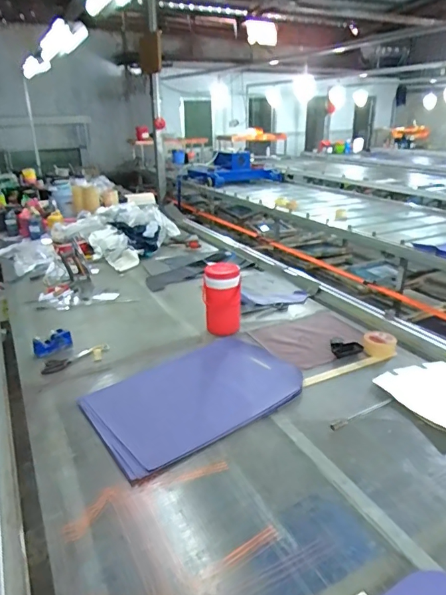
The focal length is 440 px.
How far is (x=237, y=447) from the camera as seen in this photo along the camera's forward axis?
3.644 feet

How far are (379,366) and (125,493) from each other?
901 millimetres

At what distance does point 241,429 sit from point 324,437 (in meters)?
0.217

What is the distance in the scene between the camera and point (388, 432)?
1.147 m

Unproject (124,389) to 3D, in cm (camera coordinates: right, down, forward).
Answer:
(-30.4, 28.3, 135.0)

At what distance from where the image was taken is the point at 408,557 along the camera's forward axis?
0.835 metres

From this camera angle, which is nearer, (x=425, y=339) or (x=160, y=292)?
(x=425, y=339)

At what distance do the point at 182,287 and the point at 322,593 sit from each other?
152.9 centimetres

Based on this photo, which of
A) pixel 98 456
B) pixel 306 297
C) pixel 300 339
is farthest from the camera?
pixel 306 297

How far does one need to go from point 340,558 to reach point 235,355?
2.446ft

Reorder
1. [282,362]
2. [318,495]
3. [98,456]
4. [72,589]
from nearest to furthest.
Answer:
[72,589] < [318,495] < [98,456] < [282,362]

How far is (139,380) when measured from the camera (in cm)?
138.7

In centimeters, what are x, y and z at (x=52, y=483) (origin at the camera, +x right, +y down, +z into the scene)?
(-39.7, 43.2, 102.2)

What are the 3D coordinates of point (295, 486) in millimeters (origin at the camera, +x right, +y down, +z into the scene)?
(163, 424, 985)

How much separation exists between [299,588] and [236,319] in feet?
3.295

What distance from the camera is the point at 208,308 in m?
1.644

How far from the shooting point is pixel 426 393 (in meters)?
1.300

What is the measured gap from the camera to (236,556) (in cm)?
84.0

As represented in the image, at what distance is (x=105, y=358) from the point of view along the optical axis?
1.568m

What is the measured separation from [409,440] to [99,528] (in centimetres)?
77.0

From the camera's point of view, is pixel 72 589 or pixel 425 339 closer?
pixel 72 589

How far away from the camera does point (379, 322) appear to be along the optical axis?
69.09 inches

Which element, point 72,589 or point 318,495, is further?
point 318,495
